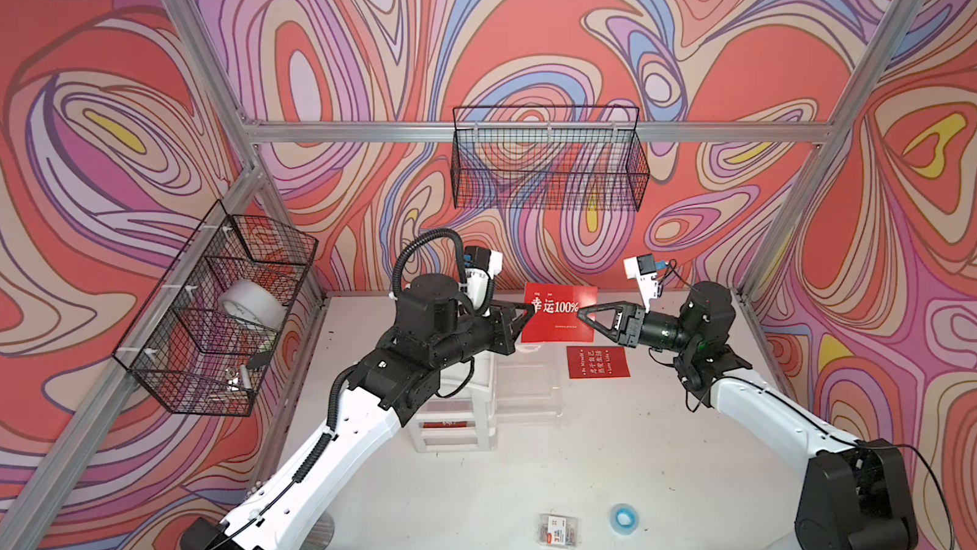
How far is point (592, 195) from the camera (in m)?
1.054
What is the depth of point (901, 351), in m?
0.769
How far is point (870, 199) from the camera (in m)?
0.836
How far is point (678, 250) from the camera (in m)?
1.173
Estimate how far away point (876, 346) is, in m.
0.818
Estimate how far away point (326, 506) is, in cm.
45.0
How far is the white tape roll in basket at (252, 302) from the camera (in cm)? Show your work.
Actual size ~ 11.7 cm
Opposite edges: (220, 290), (284, 315)
Size in pixels = sqrt((284 - 220)**2 + (315 - 290)**2) = 69 px
Focal length ~ 450 px
Distance = focal length * actual size / size in pixels = 450 * 11.7 / 69 = 76.3 cm
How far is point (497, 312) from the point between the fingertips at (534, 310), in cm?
11.1
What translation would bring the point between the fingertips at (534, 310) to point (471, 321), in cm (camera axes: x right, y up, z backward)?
-8.9, -2.0, 8.9
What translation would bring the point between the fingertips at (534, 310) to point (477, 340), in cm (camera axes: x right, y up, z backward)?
-8.0, -4.6, 9.4
